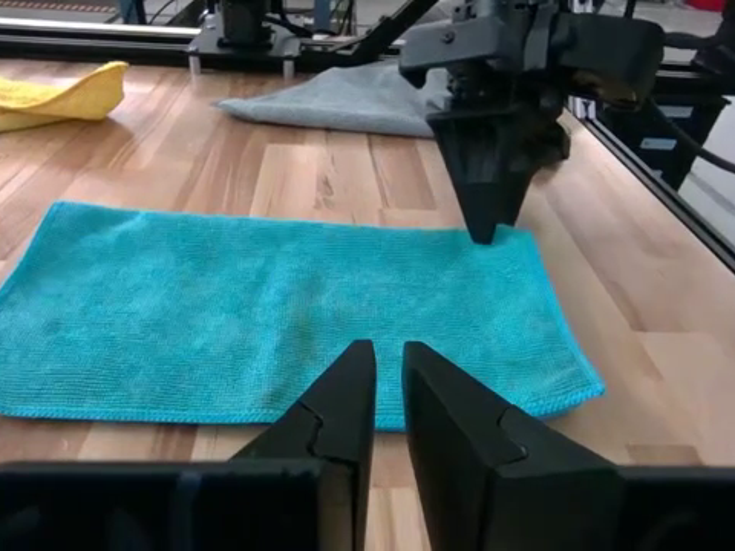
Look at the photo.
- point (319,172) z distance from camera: 40 centimeters
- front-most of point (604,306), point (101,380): point (101,380)
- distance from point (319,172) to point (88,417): 25 centimeters
